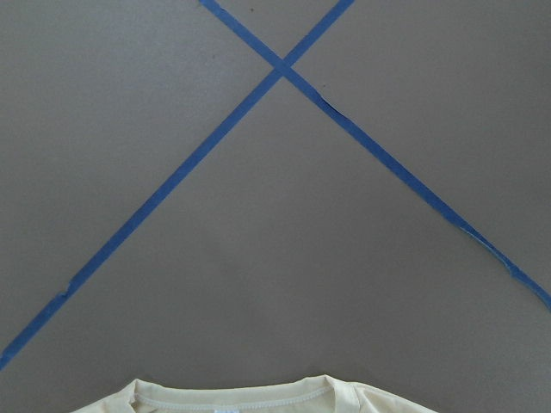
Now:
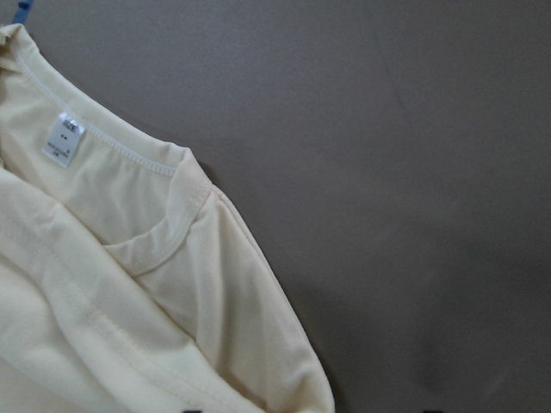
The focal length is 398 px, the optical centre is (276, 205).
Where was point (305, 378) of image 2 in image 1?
out of view
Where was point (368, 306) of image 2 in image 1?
out of view
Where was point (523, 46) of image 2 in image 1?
out of view
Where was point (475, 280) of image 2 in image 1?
out of view
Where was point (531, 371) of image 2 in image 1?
out of view
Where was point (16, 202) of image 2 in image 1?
out of view
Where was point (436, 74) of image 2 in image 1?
out of view
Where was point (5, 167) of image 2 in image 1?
out of view
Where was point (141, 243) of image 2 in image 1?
out of view
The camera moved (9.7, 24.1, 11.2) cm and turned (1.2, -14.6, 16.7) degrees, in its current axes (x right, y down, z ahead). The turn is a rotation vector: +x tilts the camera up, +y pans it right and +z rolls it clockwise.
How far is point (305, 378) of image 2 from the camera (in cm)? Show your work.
In image 1: out of view, so can't triangulate
Depth ≈ 16.5 cm
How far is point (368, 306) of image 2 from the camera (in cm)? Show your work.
In image 1: out of view, so can't triangulate
Depth ≈ 16.7 cm
